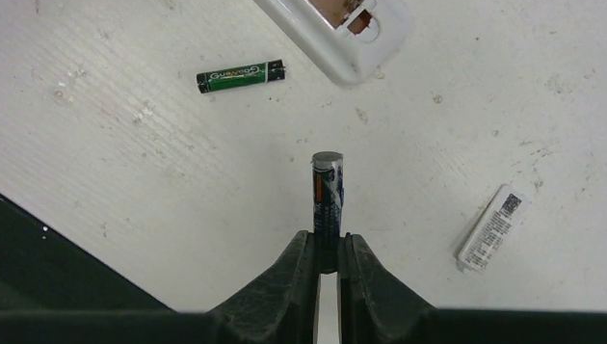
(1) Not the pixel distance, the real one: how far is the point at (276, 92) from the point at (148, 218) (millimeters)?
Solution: Close to 96 mm.
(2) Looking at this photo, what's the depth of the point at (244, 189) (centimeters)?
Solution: That's 23 cm.
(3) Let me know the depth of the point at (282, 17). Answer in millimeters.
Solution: Approximately 208 mm.
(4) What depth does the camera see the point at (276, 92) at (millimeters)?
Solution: 222 mm.
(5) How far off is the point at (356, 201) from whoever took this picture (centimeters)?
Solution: 24 cm.
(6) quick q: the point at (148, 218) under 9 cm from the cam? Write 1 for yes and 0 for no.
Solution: 0
